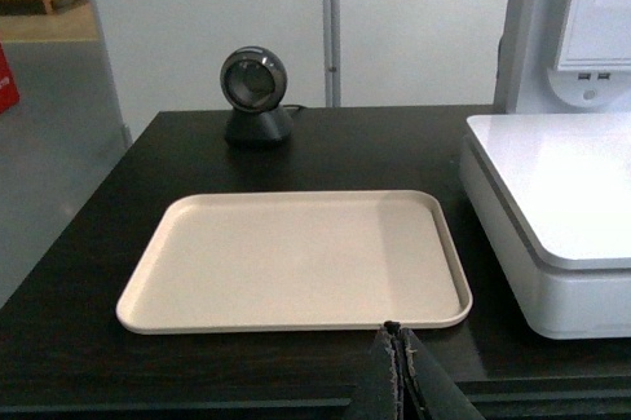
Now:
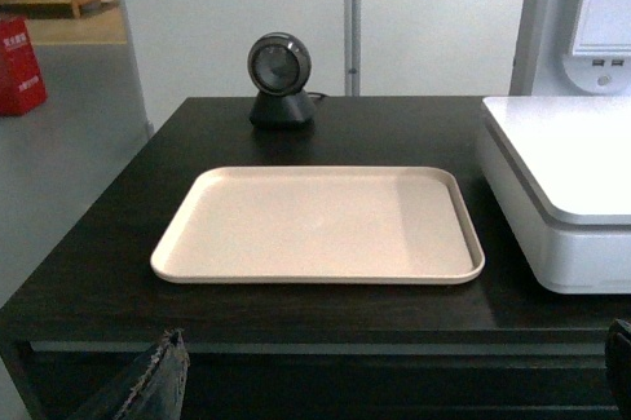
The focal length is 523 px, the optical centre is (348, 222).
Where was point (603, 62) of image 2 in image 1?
[589, 76]
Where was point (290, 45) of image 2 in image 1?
[264, 60]
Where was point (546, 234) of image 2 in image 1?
[537, 277]
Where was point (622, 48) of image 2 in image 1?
[609, 62]
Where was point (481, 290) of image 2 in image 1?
[469, 333]
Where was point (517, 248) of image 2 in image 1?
[506, 283]
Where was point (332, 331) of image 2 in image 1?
[312, 387]
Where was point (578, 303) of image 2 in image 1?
[571, 346]
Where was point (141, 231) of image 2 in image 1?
[107, 272]
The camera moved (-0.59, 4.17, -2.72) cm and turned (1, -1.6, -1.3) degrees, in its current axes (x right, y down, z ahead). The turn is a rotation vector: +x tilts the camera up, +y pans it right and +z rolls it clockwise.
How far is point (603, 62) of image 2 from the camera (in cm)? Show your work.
In image 1: (589, 76)
Lens distortion: small
With the camera's turn undone = (589, 76) rotated by (-1, 1.6, 1.3) degrees = (609, 90)
Shift in y = 90 - 62 = 28 px
Pixels from centre = 90 - 222 = -132 px
Depth = (focal length * move down - pixels from centre * move ahead) / shift = (523 * 4.17 - (-132) * (-2.72)) / 28 = (2180.91 - 359.04) / 28 = 1821.87 / 28 = 65.1 cm
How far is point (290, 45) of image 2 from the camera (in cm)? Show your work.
In image 1: (264, 60)
Lens distortion: small
With the camera's turn undone = (264, 60) rotated by (-1, 1.6, 1.3) degrees = (283, 69)
Shift in y = 69 - 45 = 24 px
Pixels from centre = 69 - 222 = -153 px
Depth = (focal length * move down - pixels from centre * move ahead) / shift = (523 * 4.17 - (-153) * (-2.72)) / 24 = (2180.91 - 416.16) / 24 = 1764.75 / 24 = 73.5 cm
